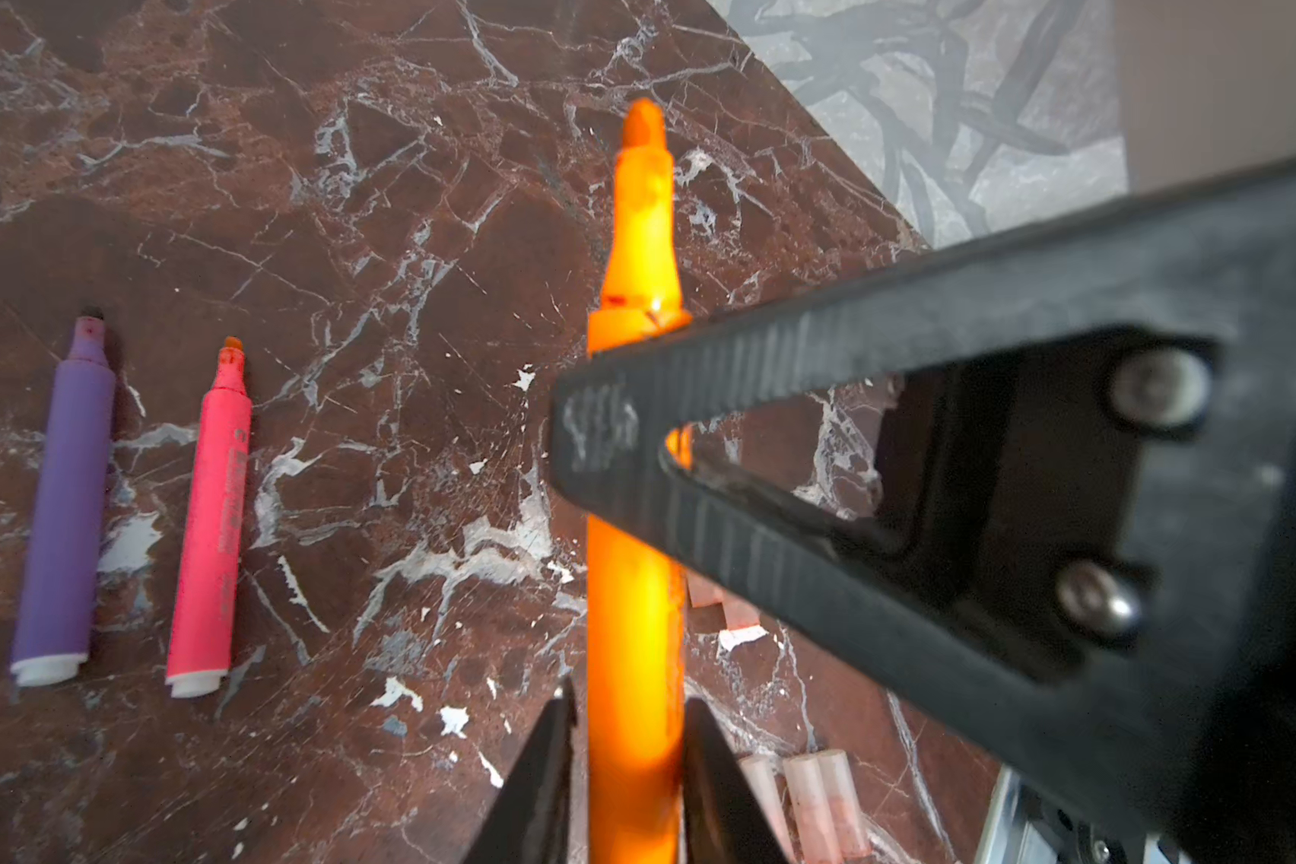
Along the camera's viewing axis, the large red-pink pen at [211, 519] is 17.5 cm out.
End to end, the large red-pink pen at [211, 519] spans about 12.0 cm.
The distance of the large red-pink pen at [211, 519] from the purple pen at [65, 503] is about 4.0 cm.
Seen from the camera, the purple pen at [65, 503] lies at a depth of 16.3 cm.
